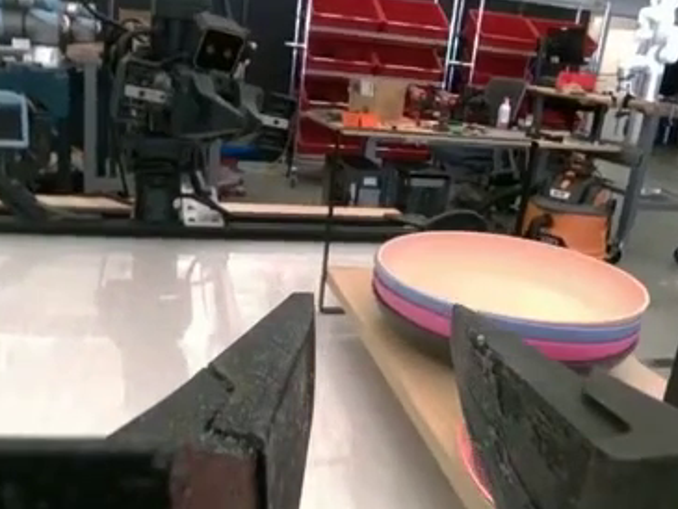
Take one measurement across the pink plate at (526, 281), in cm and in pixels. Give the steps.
Physical span ≈ 18.9 cm
Edges: (377, 252), (647, 306)
Span in the image = √((647 - 377)² + (306 - 252)²) = 275 px
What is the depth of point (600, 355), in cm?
36.8
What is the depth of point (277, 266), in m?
0.667
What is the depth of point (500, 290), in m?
0.472
